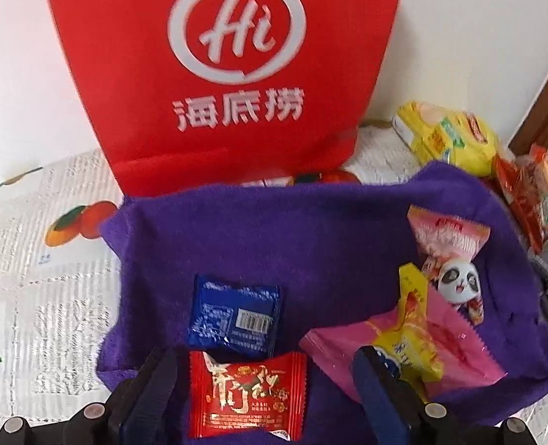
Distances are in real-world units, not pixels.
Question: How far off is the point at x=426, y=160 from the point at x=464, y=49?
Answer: roughly 19.4cm

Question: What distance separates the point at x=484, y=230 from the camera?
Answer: roughly 21.0cm

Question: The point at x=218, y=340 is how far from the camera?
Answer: roughly 17.6cm

